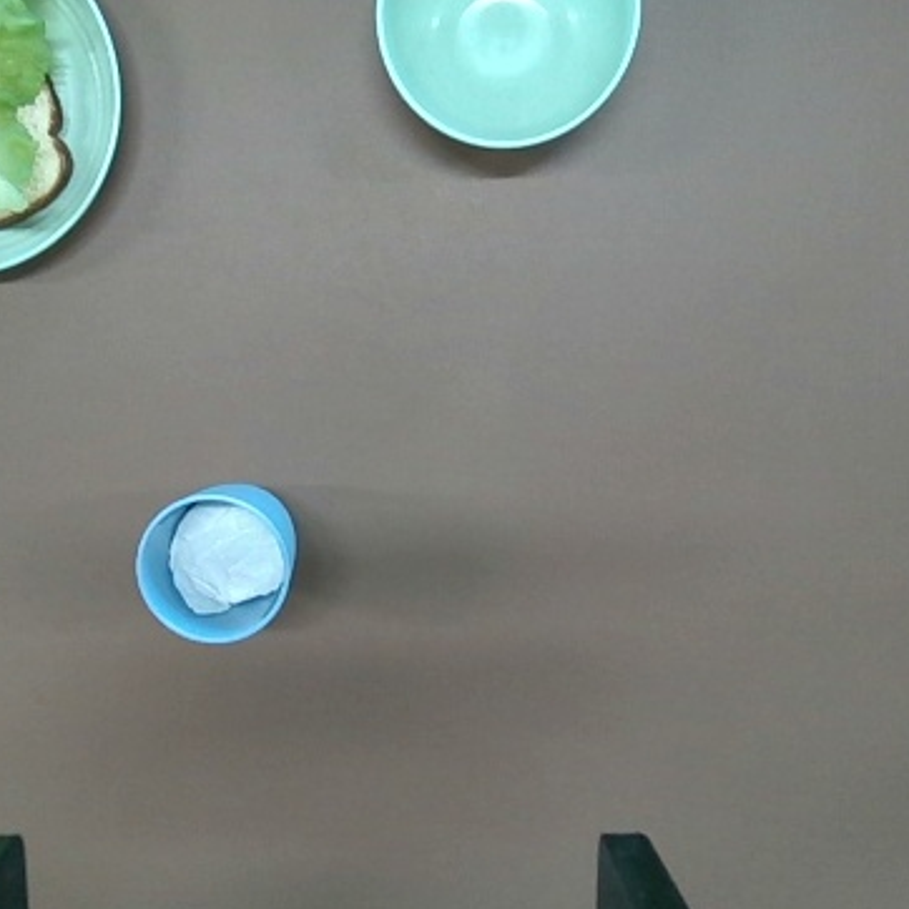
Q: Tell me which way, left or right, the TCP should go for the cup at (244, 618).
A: For the cup at (244, 618), it's left.
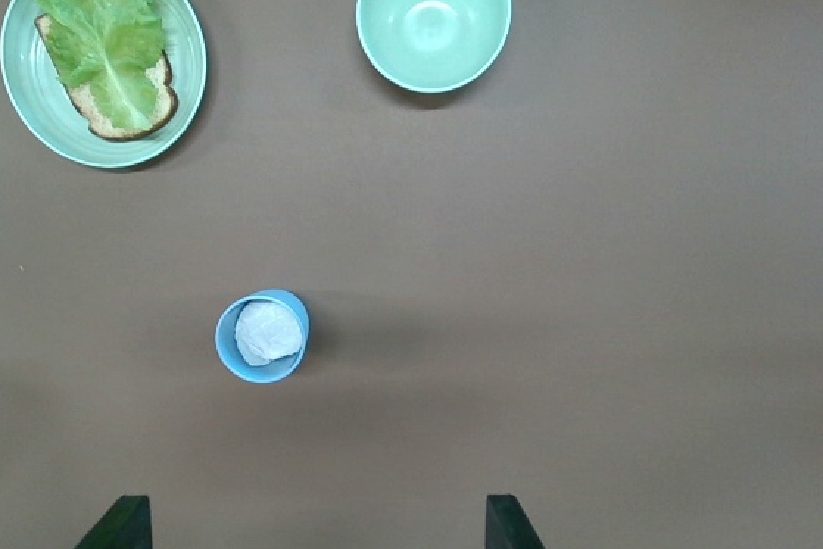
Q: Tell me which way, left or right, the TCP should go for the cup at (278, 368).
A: For the cup at (278, 368), it's left.
